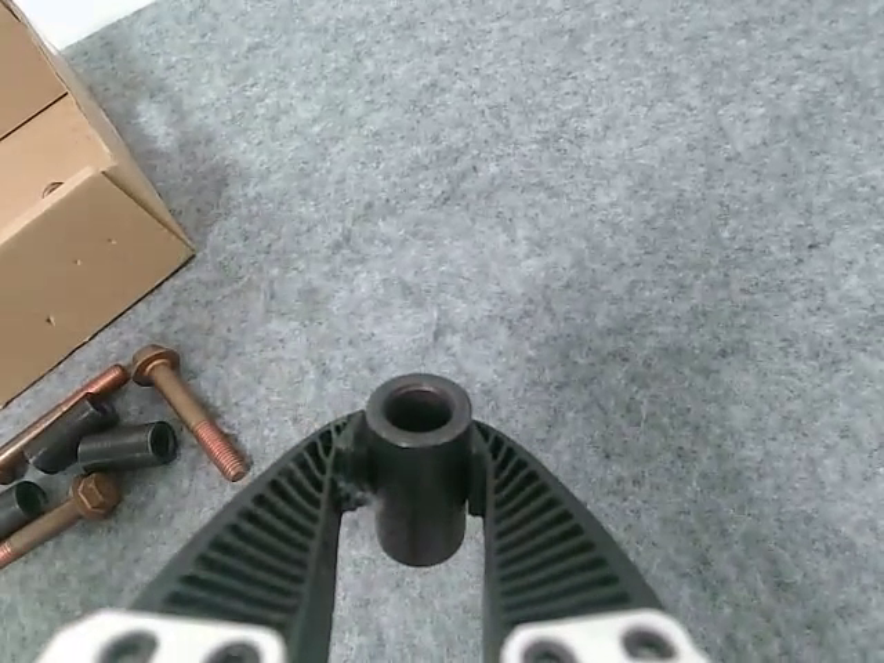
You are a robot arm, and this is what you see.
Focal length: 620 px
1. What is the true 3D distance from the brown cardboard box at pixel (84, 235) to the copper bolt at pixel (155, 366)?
62 mm.
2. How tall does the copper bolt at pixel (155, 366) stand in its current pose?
17 mm.
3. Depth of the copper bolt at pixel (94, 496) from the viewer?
249 mm.
